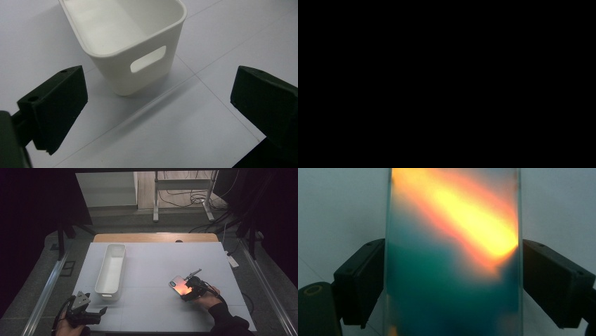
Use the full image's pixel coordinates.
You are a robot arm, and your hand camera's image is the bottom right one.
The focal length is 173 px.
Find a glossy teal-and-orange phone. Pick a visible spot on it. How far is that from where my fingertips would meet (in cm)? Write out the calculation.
Where the fingertips would meet: pixel (449, 253), depth: about 11.2 cm
Glossy teal-and-orange phone: pixel (452, 244), depth: about 8.6 cm
Ahead = object depth - fingertip depth = 8.6 - 11.2 = -2.6 cm
Right of the fingertips: about -0.1 cm
Down from the fingertips: about -0.7 cm
Straight-line distance = sqrt(ahead^2 + right^2 + down^2) = sqrt((-2.6)^2 + (-0.1)^2 + (-0.7)^2) = 2.7 cm
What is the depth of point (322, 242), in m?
0.104
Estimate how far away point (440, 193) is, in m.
0.087
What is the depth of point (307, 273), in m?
0.103
